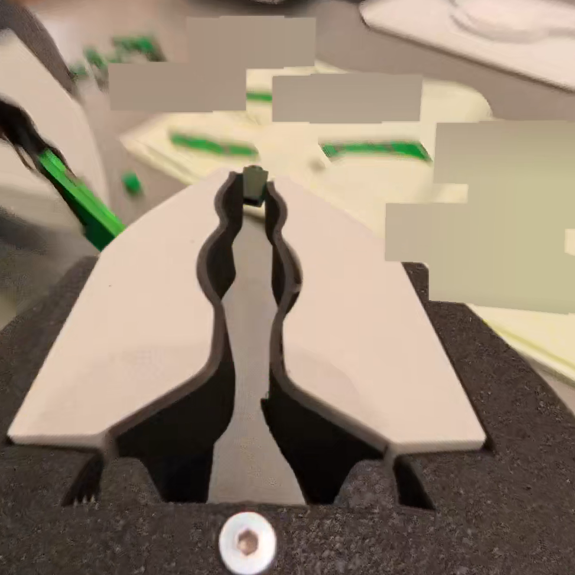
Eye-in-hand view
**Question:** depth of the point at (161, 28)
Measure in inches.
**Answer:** 16.7 in

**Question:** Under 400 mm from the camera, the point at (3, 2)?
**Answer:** yes

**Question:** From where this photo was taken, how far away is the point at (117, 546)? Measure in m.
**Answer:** 0.053 m

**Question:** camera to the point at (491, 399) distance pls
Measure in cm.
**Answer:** 7.4 cm

